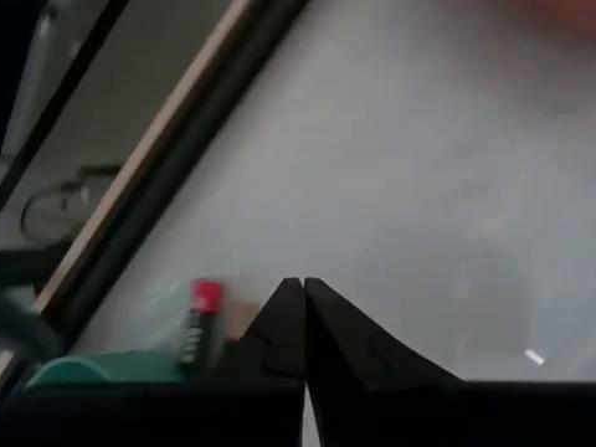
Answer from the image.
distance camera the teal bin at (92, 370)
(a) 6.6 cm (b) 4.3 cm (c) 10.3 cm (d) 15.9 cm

(d)

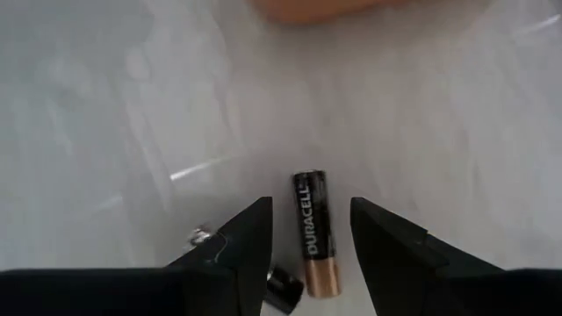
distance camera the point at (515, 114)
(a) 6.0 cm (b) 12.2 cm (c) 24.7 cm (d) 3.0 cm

(b)

